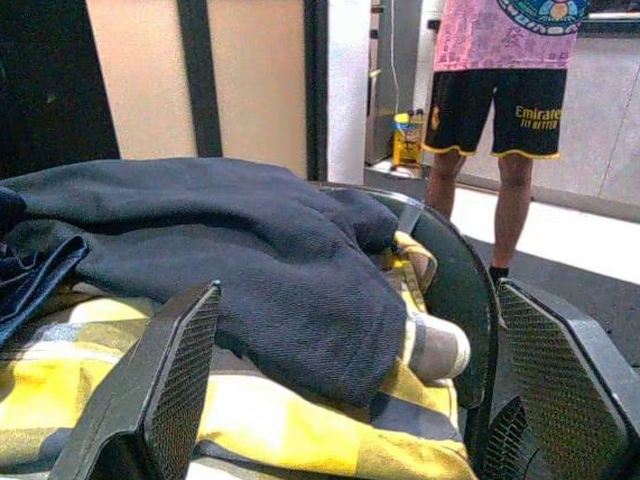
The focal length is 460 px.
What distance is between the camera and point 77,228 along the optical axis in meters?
0.239

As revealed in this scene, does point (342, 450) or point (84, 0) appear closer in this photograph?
point (342, 450)

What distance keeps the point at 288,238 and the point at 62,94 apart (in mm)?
317

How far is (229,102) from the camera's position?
876 mm

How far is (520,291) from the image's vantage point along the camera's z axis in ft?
0.341

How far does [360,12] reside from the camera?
101.5cm

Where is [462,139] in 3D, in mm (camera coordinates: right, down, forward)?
(332, -235, 1053)

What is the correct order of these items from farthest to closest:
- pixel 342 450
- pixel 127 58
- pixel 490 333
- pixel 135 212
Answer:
pixel 127 58 > pixel 490 333 > pixel 135 212 > pixel 342 450

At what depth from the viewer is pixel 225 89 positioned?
865mm

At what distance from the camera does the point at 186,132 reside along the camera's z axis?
83.7 centimetres

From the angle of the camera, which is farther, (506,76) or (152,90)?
(506,76)

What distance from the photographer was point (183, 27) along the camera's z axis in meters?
0.791

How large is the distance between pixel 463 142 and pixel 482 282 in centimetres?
78.3

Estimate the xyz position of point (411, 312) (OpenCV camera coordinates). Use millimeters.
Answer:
(50, 39, 246)

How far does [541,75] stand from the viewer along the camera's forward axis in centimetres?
96.2

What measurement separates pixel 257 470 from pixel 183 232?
119 mm

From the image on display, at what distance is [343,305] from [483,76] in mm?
938

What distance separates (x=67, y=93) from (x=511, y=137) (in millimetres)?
915

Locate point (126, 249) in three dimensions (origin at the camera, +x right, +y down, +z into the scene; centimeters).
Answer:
(-9.9, 0.5, 22.7)

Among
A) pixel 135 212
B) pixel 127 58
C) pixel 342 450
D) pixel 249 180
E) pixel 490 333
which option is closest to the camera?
pixel 342 450

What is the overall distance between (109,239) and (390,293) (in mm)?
150

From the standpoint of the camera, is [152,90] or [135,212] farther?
[152,90]

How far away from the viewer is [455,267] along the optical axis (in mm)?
350
